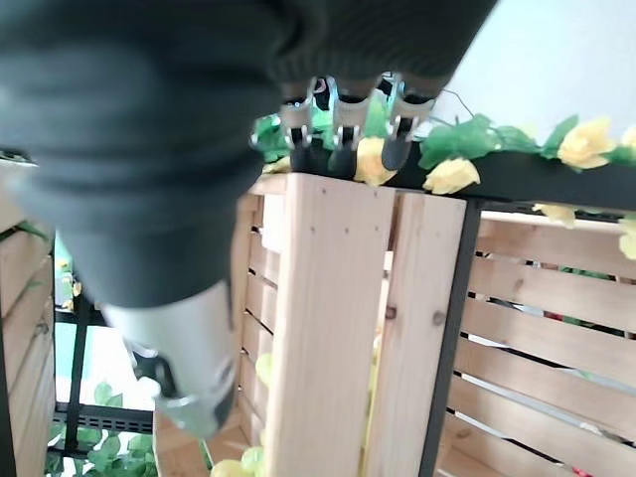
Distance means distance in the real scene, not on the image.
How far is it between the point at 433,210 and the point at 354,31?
143mm

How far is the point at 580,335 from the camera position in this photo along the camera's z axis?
0.45 meters

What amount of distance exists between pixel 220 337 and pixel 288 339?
5.9 cm

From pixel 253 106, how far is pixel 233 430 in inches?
25.28

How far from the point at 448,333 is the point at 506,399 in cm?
40.4

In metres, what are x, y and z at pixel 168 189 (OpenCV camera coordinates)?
(-0.026, -0.012, 0.061)

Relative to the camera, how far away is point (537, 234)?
48.6 centimetres

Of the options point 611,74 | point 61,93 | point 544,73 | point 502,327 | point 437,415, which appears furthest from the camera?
point 544,73

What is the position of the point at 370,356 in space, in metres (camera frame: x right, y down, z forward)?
(0.038, 0.057, 0.175)

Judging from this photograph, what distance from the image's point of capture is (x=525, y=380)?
0.49m

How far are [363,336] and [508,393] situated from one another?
481 mm

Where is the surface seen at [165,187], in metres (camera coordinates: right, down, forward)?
(-0.026, -0.013, 0.060)

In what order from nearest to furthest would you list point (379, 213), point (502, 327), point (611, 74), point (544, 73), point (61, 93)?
point (61, 93) < point (379, 213) < point (502, 327) < point (611, 74) < point (544, 73)

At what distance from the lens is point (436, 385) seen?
218mm

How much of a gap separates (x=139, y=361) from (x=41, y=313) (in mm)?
553

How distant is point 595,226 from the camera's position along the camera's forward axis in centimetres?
33.1

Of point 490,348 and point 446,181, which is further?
point 490,348

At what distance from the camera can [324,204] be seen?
141 mm

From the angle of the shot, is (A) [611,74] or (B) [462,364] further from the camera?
(A) [611,74]

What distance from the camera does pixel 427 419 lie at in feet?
0.72

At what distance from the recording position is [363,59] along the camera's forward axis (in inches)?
2.75

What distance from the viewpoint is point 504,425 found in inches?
19.72

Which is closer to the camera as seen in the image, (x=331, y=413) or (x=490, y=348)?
(x=331, y=413)
